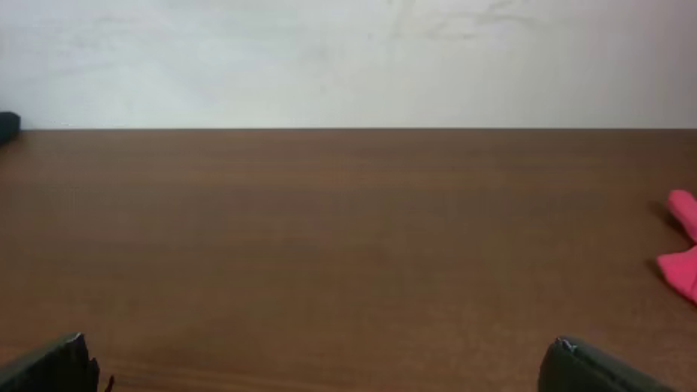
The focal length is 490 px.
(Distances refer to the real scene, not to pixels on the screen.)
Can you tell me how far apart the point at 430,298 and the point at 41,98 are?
1.940 feet

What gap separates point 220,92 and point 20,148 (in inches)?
10.76

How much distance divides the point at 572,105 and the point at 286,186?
0.356 meters

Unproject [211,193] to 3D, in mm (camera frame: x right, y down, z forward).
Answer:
(-140, -2, 488)

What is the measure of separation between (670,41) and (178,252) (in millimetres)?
560

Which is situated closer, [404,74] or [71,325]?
[71,325]

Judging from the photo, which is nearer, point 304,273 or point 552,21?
point 304,273

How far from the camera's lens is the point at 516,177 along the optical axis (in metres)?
0.501

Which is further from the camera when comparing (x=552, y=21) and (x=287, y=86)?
(x=287, y=86)

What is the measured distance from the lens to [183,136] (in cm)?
61.6

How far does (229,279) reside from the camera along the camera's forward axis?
1.230 ft

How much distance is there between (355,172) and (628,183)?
26.7 cm

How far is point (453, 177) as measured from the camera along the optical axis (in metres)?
0.504

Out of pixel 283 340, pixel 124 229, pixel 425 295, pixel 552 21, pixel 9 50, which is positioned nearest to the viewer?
pixel 283 340

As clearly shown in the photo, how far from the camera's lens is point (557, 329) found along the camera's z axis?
1.076ft

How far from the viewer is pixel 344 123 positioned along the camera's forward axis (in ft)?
2.039

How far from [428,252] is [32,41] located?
1.854 ft

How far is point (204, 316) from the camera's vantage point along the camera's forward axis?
340 millimetres

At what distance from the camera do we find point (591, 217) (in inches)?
17.24

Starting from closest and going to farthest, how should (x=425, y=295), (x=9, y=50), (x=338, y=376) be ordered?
(x=338, y=376)
(x=425, y=295)
(x=9, y=50)

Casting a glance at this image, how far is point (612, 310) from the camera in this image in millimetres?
342

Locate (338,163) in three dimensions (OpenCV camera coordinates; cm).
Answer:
(-1.1, -3.6, 53.7)

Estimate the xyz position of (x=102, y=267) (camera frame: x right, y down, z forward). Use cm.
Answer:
(-20.4, 5.9, 39.0)
